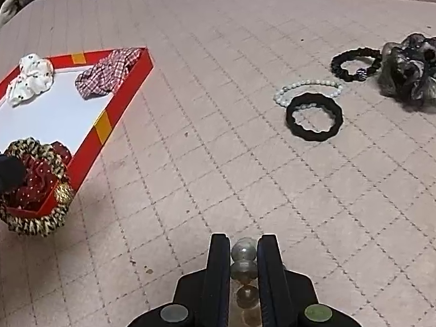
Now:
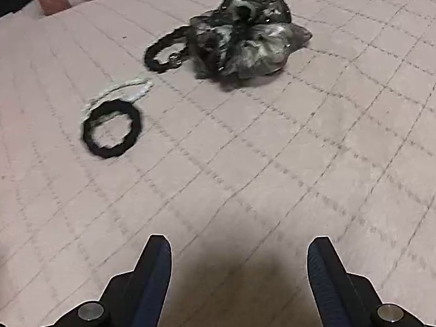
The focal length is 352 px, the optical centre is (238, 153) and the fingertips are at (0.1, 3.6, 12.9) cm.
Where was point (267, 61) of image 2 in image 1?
out of view
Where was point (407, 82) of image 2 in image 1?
out of view
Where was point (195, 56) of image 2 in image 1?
[386, 77]
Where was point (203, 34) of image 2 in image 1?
[403, 63]
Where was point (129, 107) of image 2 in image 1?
[331, 103]
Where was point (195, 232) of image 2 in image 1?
[400, 211]
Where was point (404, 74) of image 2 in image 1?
out of view
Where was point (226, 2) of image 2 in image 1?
[413, 41]
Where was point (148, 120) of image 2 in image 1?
[345, 118]
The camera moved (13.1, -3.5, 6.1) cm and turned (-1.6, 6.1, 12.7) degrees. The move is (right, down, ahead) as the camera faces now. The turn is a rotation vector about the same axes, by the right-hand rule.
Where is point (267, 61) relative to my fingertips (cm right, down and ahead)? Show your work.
Match in image 1: out of view, so can't triangulate
Estimated depth ≈ 25.5 cm
Right of the camera = (x − centre x) × depth / focal length = (267 − 238) × 25.5 / 352 = 2.1 cm
Down from the camera = (y − centre y) × depth / focal length = (61 − 153) × 25.5 / 352 = -6.7 cm
From the fingertips = (right, down, depth) − fingertips = (2.1, -6.7, 25.5) − (0.1, 3.6, 12.9) = (2.0, -10.3, 12.6) cm
Between the fingers? no
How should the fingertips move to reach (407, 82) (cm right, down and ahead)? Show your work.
Match in image 1: out of view, so can't triangulate
Estimated depth ≈ 23.5 cm
Right of the camera ≈ 12.5 cm
Down from the camera ≈ -5.3 cm
From the fingertips = (right, down, depth) − fingertips = (12.5, -5.3, 23.5) − (0.1, 3.6, 12.9) = (12.4, -8.9, 10.6) cm
Between the fingers? no
